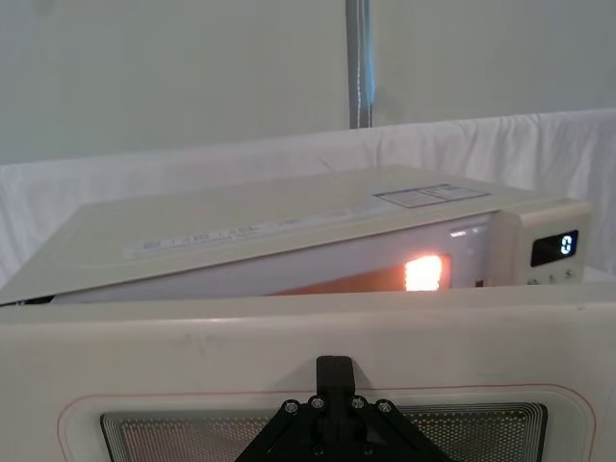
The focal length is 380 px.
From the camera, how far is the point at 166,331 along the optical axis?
17.1 cm

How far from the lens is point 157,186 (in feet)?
1.742

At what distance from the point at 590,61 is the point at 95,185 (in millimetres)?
1211

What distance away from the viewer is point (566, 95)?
3.317 feet

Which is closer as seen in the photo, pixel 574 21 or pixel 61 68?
pixel 61 68

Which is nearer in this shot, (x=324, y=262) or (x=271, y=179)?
(x=324, y=262)

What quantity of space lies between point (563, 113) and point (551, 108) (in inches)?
11.34

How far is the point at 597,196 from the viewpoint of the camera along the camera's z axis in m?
0.828

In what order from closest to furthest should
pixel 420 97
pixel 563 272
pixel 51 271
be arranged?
pixel 51 271
pixel 563 272
pixel 420 97

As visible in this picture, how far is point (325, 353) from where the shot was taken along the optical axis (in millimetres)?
173

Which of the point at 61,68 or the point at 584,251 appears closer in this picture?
the point at 584,251

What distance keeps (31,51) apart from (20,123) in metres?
0.127

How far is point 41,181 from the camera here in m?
0.487

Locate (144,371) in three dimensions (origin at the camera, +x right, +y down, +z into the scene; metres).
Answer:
(-0.076, 0.064, 0.173)

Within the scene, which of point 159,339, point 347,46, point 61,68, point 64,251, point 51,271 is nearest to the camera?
point 159,339

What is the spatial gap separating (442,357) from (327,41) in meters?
0.789

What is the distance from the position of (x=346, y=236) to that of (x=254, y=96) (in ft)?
2.037

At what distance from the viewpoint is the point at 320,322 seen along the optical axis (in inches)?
6.75

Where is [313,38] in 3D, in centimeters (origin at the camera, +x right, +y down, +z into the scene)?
(0.6, -40.9, 79.9)

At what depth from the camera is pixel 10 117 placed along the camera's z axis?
67.7cm

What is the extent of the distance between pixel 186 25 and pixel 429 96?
1.831 feet

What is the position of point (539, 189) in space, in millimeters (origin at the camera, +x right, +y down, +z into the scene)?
(466, -87, 771)

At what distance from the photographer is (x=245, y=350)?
0.172m
